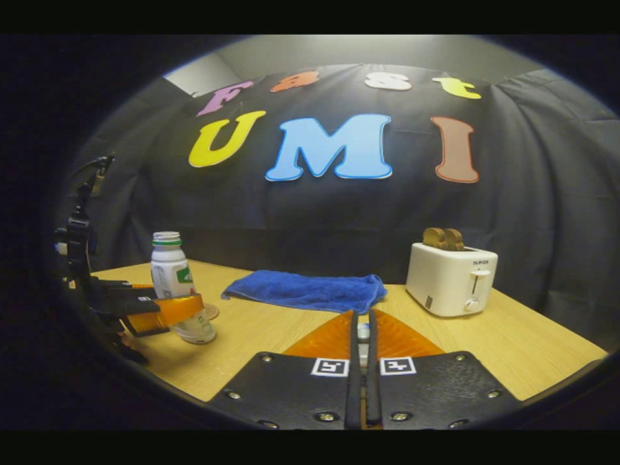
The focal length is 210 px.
1. distance from camera to the surface at 522,267? A rough figure will do. Reply in plain English.
Its depth is about 34 cm.
2. I want to know how far the towel seen at 307,290 is from the round coaster seen at 212,312. A rough figure will do. Reply in plain English.
Best guess: 22 cm.
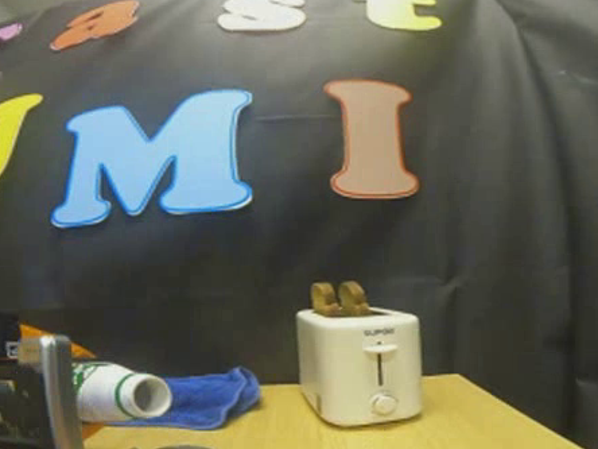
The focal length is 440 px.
3. distance from camera to the white toaster seen at 360,366? A rough figure will do. Reply in plain English.
Its depth is about 45 cm.
4. I want to know how far the blue cloth seen at 205,397 is from the white toaster seen at 360,366. A rough figure will do. Reply in plain English.
Best guess: 23 cm.
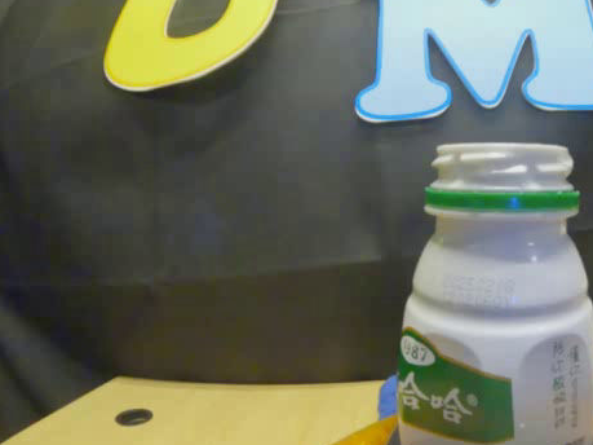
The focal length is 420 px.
5. distance from camera to the surface at 557,358? A rough figure will do. Reply in plain English.
Its depth is about 7 cm.
6. I want to know how far the surface at 305,108 is from the surface at 218,336. A rough figure will do. Reply in plain English.
Best guess: 37 cm.
